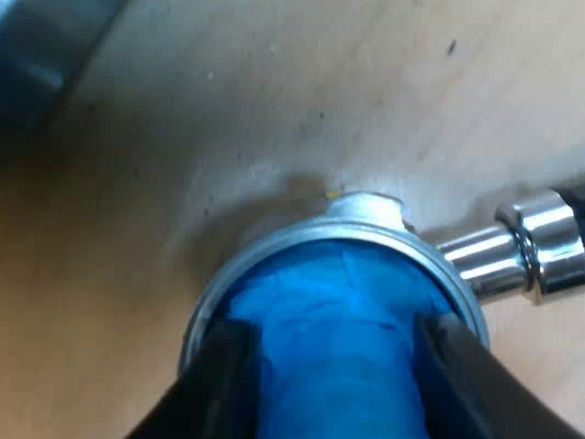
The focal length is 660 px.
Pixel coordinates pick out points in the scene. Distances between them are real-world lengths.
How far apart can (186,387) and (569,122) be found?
0.398 feet

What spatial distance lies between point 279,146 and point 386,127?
2.7cm

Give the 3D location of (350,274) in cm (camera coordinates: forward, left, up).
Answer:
(11.5, -1.0, -1.0)

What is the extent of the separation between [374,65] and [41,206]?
0.275 ft

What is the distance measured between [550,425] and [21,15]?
133 millimetres

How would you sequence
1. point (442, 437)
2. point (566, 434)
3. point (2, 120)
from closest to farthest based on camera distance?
point (566, 434) → point (442, 437) → point (2, 120)

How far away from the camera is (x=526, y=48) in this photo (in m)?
0.163

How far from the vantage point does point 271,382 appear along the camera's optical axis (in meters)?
0.097

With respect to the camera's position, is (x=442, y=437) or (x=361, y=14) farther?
(x=361, y=14)

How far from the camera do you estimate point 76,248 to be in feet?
0.509

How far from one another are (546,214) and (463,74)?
40 mm

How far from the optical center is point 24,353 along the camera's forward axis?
0.156 m

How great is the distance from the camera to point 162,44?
0.154 meters

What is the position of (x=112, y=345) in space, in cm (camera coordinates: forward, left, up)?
(15.8, 4.2, -2.9)

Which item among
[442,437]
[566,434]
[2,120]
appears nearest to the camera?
[566,434]

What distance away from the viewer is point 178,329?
0.159 metres

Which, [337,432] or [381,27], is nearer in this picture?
[337,432]

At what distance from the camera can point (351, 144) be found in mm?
160

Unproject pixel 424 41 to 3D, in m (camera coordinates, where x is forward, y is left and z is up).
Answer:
(0.160, -0.032, 0.043)

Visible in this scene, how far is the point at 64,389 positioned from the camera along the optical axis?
0.517 feet

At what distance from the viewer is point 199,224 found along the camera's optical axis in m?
0.158

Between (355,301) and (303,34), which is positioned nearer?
(355,301)

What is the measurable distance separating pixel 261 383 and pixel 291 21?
0.090 metres
